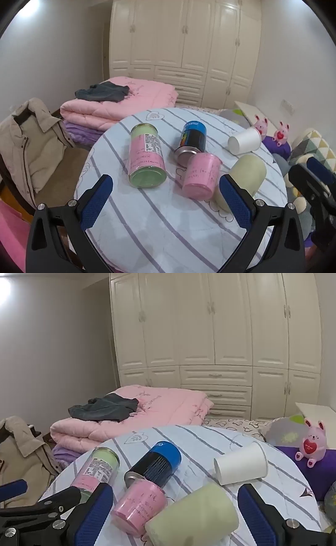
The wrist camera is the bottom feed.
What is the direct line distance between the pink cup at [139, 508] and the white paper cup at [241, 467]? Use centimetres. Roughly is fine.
Approximately 18 centimetres
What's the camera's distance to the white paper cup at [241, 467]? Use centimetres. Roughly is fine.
Approximately 29 centimetres
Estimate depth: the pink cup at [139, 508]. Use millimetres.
Approximately 218 millimetres
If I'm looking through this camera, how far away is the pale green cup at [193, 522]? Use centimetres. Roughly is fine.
Approximately 18 centimetres
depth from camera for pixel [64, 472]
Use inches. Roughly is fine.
Approximately 15 inches
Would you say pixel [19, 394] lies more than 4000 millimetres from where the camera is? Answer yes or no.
No
